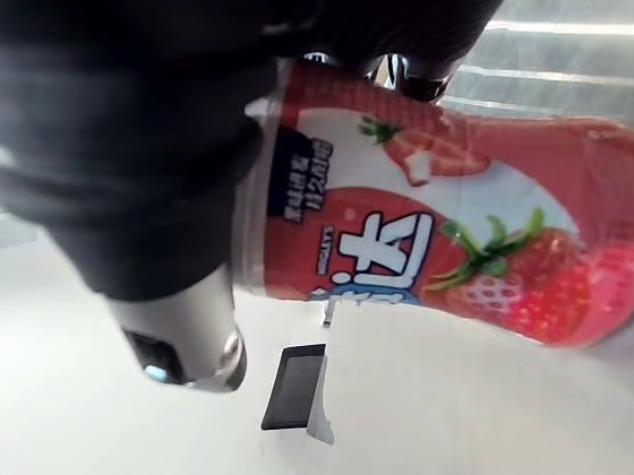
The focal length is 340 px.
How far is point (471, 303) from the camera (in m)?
0.088
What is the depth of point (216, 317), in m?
0.075
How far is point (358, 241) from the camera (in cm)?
8.2
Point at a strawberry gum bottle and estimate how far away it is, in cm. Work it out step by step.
Position in the image: (519, 225)
Edge pixels: (435, 308), (468, 116)
Size in pixels = √((468 - 435)² + (308 - 116)²) = 195 px
Real size ≈ 5.0 cm
Distance from the camera = focal length · real size / size in pixels = 340 · 5.0 / 195 = 8.7 cm
